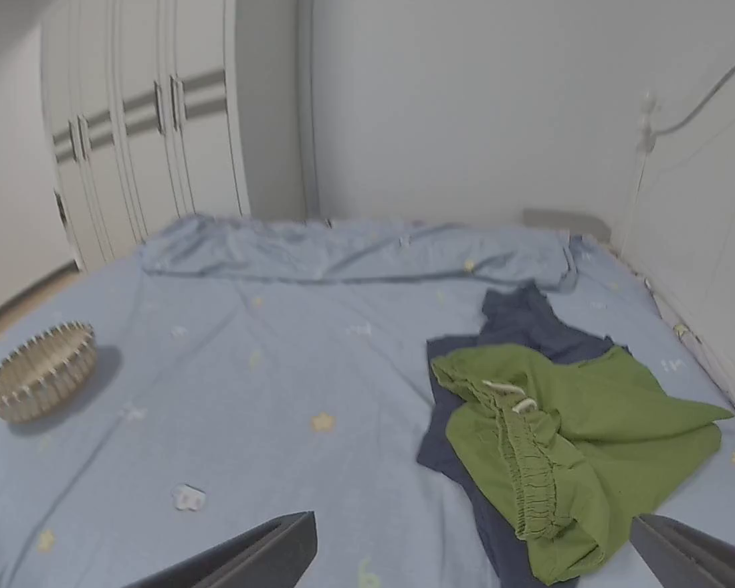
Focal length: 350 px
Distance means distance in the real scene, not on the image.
[request] Measure the point at (602, 117) to the point at (447, 348), straight line. Roughly is fine.
[reply] around 1.5 m
[request] How far is the point at (227, 197) from where the picture was taken? Roughly is fine.
[reply] around 1.6 m
[request] Is the point at (447, 348) or the point at (352, 199) the nearer one?
[reply] the point at (447, 348)
[request] camera to the point at (602, 117) distance pls
Roughly is fine.
[reply] around 1.3 m
[request] Give me the range from the camera to the point at (328, 59). Roughly is fine.
[reply] around 1.7 m
